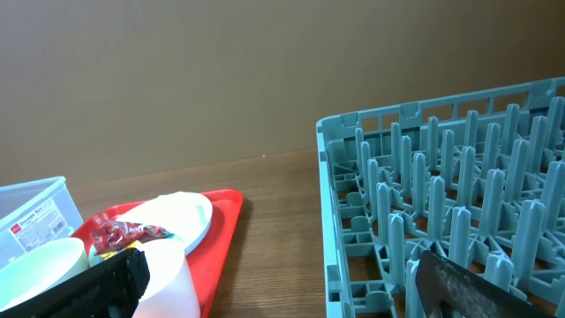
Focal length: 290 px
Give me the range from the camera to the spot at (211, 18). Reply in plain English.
Seen from the camera, the spot at (211, 18) lies at a depth of 535mm.
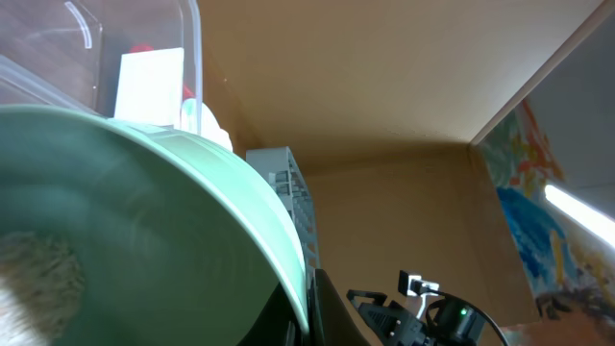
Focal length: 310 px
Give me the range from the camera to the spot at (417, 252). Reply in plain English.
Seen from the camera, the spot at (417, 252) lies at a depth of 1119mm.
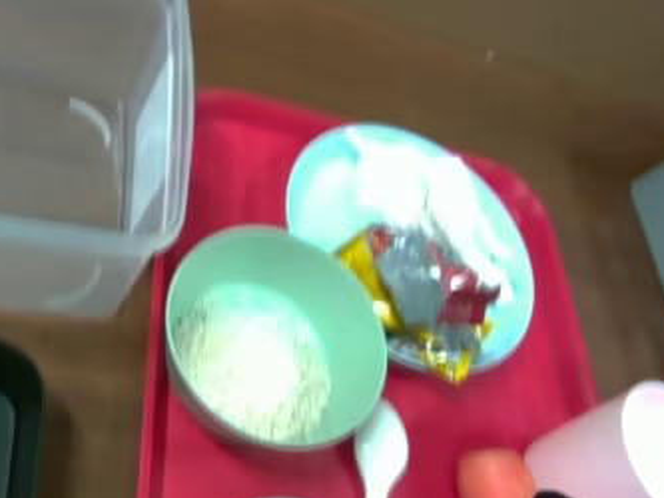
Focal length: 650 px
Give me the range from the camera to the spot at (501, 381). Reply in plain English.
Seen from the camera, the spot at (501, 381) lies at a depth of 438mm.
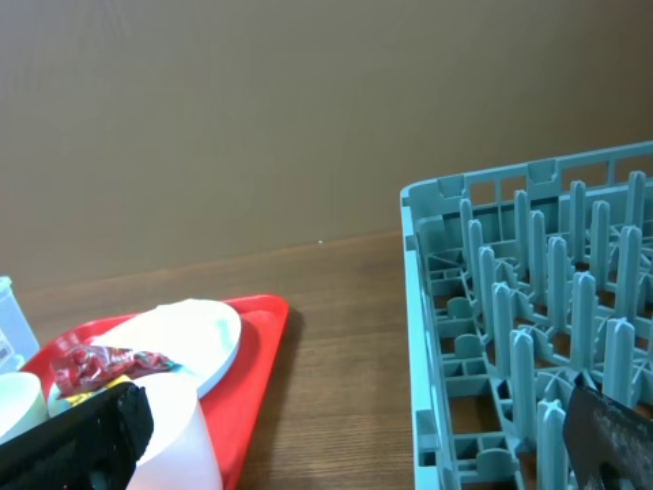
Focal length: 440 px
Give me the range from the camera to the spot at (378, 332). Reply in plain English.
Seen from the camera, the spot at (378, 332) lies at a depth of 424mm.
